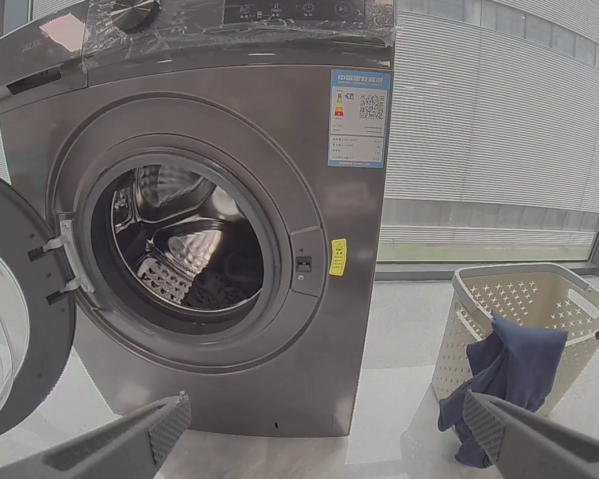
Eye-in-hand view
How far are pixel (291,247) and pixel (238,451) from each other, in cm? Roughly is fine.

Best guess: 51cm.

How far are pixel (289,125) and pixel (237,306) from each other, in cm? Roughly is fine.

Best guess: 34cm.

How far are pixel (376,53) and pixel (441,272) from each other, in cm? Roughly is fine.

Best guess: 112cm.

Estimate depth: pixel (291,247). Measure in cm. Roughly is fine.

That's 40cm.

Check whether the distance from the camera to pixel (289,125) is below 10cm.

no

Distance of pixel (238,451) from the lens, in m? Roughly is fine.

About 0.56m from the camera.

